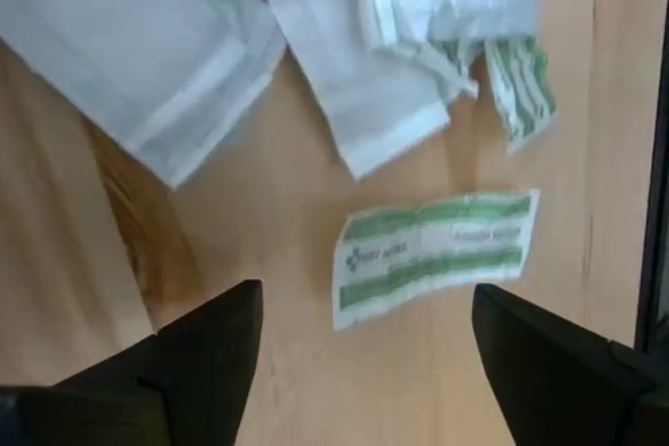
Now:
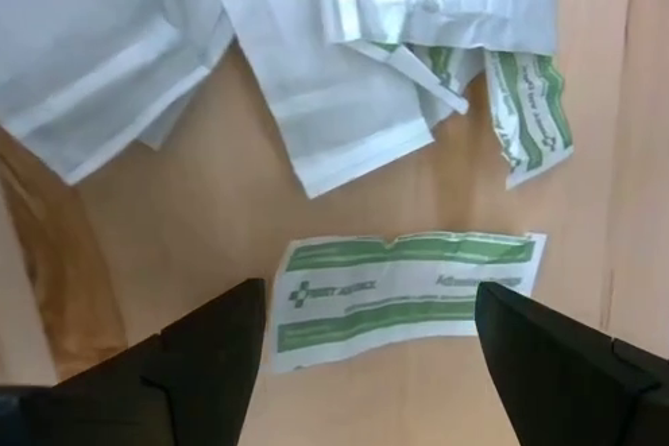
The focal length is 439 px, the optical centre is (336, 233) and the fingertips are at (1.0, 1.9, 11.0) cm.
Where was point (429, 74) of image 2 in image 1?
[448, 65]
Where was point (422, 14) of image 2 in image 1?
[442, 16]
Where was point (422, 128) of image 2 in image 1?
[441, 110]
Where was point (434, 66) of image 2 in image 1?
[449, 55]
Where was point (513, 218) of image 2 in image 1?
[512, 178]
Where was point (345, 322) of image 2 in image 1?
[387, 279]
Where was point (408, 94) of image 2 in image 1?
[428, 83]
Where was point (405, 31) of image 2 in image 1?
[429, 32]
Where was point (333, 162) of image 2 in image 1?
[373, 145]
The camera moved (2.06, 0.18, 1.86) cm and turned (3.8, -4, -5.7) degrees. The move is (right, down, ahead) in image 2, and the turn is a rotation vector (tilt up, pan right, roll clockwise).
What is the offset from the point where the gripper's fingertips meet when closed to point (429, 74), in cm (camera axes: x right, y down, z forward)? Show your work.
Match in image 1: (448, 65)
Lens distortion: small
With the camera's turn undone = (448, 65) rotated by (-3.8, 4, 5.7) degrees = (493, 108)
Shift in x = 493 − 429 = 64 px
Pixels from centre = 493 − 336 = 157 px
Depth = (focal length × move right − pixels from centre × move ahead) / shift = (439 × 2.06 − 157 × 1.86) / 64 = (904.34 − 292.02) / 64 = 612.32 / 64 = 9.6 cm
Right of the camera = (x − centre x) × depth / focal length = (429 − 336) × 9.6 / 439 = 2.0 cm
Down from the camera = (y − centre y) × depth / focal length = (74 − 233) × 9.6 / 439 = -3.5 cm
Offset = (right, down, depth) − fingertips = (2.0, -3.5, 9.6) − (1.0, 1.9, 11.0) = (1.0, -5.4, -1.4) cm
Between the fingers? no
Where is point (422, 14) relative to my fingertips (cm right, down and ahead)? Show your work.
Match in image 1: (442, 16)
Lens distortion: small
With the camera's turn undone = (442, 16) rotated by (-3.8, 4, 5.7) degrees = (491, 60)
Shift in x = 491 − 422 = 69 px
Pixels from centre = 491 − 336 = 155 px
Depth = (focal length × move right − pixels from centre × move ahead) / shift = (439 × 2.06 − 155 × 1.86) / 69 = (904.34 − 288.3) / 69 = 616.04 / 69 = 8.9 cm
Right of the camera = (x − centre x) × depth / focal length = (422 − 336) × 8.9 / 439 = 1.7 cm
Down from the camera = (y − centre y) × depth / focal length = (14 − 233) × 8.9 / 439 = -4.4 cm
Offset = (right, down, depth) − fingertips = (1.7, -4.4, 8.9) − (1.0, 1.9, 11.0) = (0.7, -6.3, -2.1) cm
Between the fingers? no
